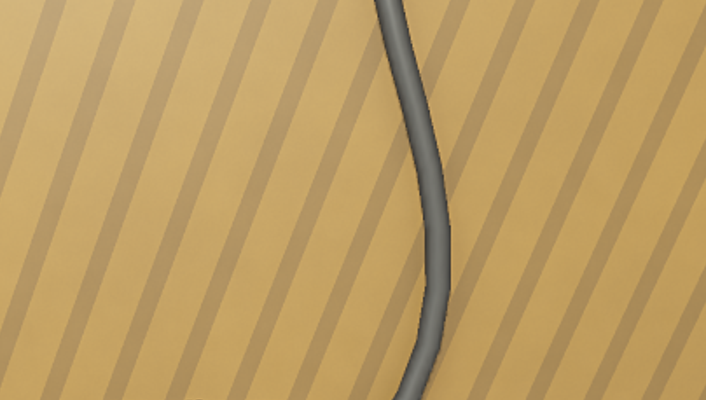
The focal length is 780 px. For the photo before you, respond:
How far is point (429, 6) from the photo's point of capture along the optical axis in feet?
0.64

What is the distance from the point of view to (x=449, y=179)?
20.4 cm

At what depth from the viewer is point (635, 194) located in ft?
0.70

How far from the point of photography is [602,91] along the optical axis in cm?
20.7

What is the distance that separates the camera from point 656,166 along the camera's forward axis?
21.3 cm

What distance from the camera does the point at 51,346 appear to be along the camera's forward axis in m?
0.19
